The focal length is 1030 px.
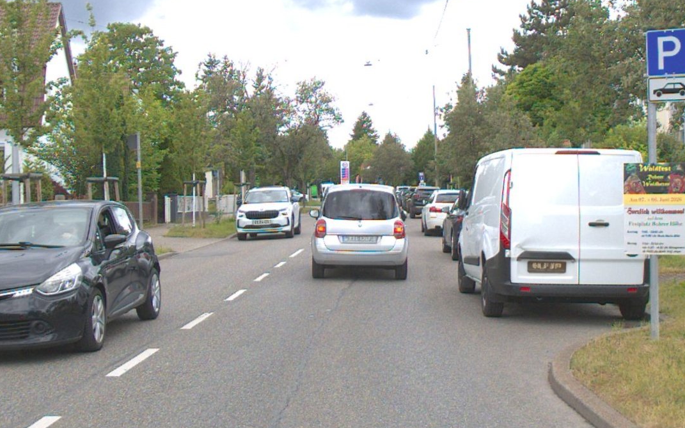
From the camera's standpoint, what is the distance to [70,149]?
130 ft

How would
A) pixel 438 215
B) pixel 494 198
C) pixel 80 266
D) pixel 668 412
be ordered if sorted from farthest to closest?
pixel 438 215, pixel 494 198, pixel 80 266, pixel 668 412

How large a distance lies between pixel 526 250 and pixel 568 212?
622 millimetres

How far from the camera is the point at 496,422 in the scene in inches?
275

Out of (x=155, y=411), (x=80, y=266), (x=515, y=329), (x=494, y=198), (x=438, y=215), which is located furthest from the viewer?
(x=438, y=215)

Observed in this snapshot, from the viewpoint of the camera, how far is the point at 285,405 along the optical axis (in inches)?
293

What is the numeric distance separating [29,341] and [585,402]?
5.08 m

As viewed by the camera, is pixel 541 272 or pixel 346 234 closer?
pixel 541 272

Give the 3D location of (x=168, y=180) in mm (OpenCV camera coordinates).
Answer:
(-8080, -1497, 47966)

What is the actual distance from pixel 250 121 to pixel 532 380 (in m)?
46.4

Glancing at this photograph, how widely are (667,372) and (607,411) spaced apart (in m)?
1.44

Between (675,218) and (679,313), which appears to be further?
(675,218)

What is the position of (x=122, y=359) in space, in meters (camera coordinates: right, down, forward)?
(-2.01, 1.26, 9.46)

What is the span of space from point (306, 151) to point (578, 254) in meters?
59.9

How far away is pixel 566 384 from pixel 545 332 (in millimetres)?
3483

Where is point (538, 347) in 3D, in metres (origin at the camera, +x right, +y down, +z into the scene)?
(1.94, 1.25, 10.25)

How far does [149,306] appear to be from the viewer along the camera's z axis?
41.3 feet

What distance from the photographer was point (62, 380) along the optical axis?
8.58m

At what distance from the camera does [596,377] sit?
26.2 feet

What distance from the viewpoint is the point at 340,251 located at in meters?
16.8

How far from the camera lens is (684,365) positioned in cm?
855

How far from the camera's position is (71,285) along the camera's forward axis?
961cm

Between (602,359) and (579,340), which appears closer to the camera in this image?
(602,359)
